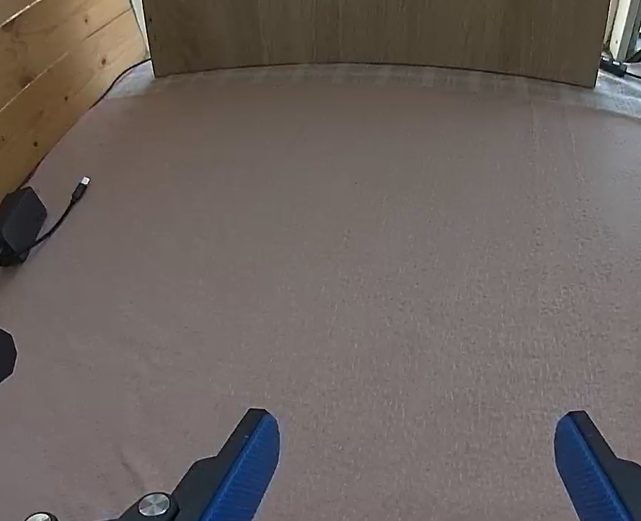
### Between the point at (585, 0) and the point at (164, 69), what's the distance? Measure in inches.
It comes to 20.4 in.

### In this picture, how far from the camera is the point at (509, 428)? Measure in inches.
About 7.7 in from the camera.

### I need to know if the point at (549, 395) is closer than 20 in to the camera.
yes

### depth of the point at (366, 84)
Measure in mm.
I'd say 435 mm.

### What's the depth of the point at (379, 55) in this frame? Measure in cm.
The camera is 45.7 cm from the point at (379, 55).

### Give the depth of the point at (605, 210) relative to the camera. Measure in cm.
Close to 27.7 cm.

